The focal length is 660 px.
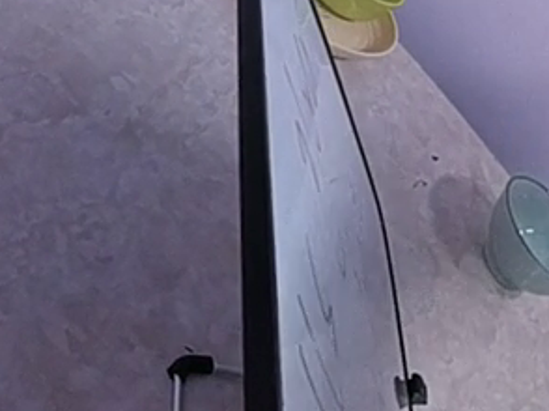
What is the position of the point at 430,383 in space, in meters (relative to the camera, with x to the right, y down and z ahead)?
(0.114, 0.129, 0.461)

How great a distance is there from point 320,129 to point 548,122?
642 millimetres

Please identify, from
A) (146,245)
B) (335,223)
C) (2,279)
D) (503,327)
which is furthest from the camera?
(503,327)

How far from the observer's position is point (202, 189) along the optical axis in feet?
1.451

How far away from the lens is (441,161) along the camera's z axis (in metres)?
0.645

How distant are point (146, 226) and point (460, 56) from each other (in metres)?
0.533

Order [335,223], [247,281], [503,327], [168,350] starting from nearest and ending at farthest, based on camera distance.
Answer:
[247,281], [335,223], [168,350], [503,327]

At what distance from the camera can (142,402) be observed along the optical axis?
1.094 ft

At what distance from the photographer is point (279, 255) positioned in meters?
0.127

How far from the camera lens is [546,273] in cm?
53.8

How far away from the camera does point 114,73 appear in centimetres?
45.7

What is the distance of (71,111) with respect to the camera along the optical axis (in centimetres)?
41.5

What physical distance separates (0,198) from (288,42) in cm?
23.7

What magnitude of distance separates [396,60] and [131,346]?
48.5cm

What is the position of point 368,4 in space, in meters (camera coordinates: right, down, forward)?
(0.097, -0.205, 0.649)

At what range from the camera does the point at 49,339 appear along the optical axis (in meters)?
0.323

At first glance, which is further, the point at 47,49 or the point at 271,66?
the point at 47,49

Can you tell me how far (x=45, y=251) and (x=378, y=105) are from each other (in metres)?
0.385

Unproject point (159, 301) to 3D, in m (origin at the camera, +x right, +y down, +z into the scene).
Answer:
(-0.066, 0.056, 0.375)

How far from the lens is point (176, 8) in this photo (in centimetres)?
54.2

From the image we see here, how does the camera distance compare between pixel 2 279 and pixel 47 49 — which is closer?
pixel 2 279

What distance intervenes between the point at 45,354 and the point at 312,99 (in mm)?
209

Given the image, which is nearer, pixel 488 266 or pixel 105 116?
pixel 105 116
